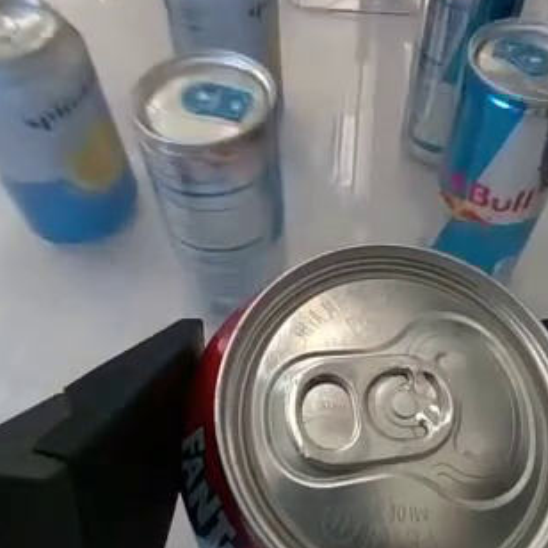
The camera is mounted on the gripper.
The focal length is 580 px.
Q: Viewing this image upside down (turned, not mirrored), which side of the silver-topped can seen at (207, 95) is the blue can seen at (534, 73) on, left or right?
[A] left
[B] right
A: A
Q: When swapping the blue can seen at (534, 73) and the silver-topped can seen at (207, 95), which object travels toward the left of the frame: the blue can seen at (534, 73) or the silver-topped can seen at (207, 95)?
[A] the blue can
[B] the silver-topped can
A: A
